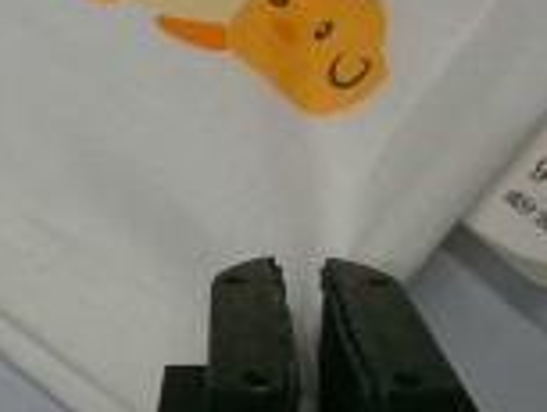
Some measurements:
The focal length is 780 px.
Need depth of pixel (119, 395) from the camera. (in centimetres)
9.4 centimetres
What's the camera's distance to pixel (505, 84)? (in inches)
4.1 inches
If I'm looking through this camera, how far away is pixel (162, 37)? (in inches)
5.4 inches
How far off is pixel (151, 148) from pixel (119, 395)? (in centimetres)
3.9 centimetres
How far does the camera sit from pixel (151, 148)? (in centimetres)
11.7 centimetres
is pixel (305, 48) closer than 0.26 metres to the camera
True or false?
true
